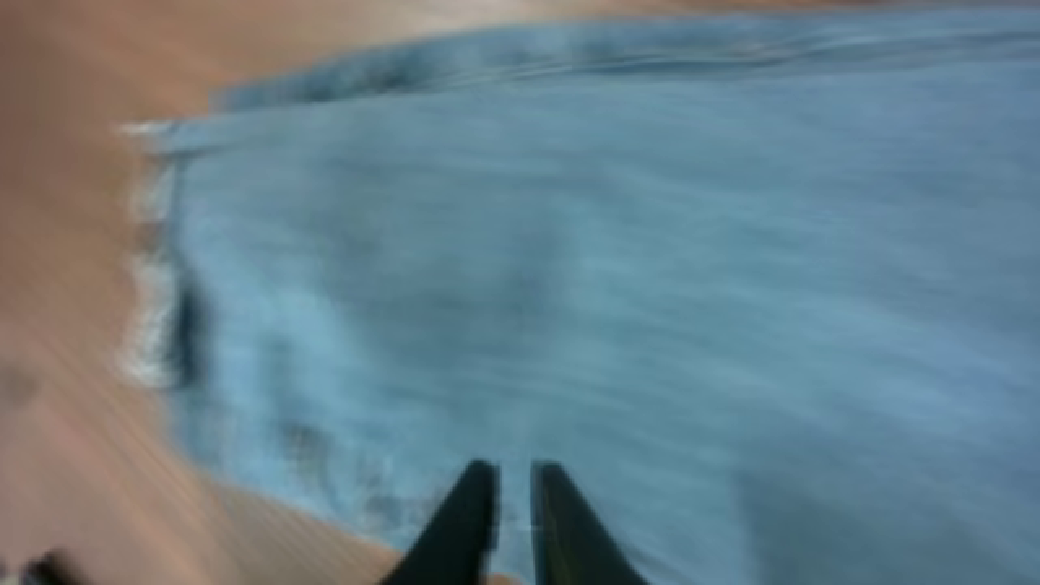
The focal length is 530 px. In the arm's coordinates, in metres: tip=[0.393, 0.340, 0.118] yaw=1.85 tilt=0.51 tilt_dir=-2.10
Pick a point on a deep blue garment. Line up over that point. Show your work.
Deep blue garment: at (634, 249)
Spot straight below the gripper: (628, 358)
Offset right in the image ≈ 0.001 m
Offset up in the image ≈ 0.043 m
Image right, in the arm's axes = (cos(yaw), sin(yaw)) = (cos(1.85), sin(1.85)) = (-0.276, 0.961)
Image up, in the arm's axes = (-sin(yaw), cos(yaw)) = (-0.961, -0.276)
Move = offset right * image right + offset up * image up = 0.001 * (-0.276, 0.961) + 0.043 * (-0.961, -0.276) = (-0.042, -0.011) m
Goal = tip + move = (0.393, 0.340) + (-0.042, -0.011) = (0.351, 0.329) m
Length of the move = sqrt((-0.042)^2 + (-0.011)^2) = 0.043 m
Already lined up (within 0.02 m)? 0.043 >= 0.02, so no
